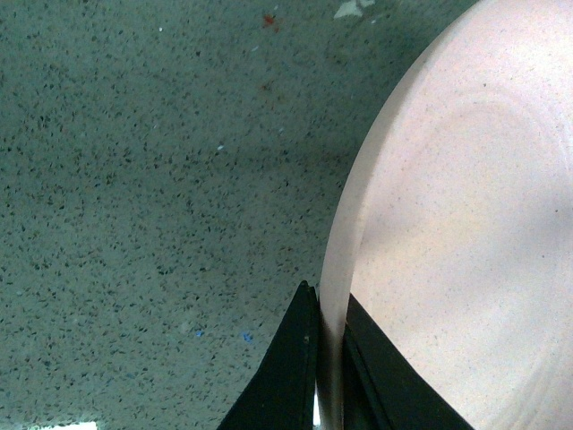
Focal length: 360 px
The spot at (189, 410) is 0.000 m above the floor.
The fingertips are 0.113 m off the floor.
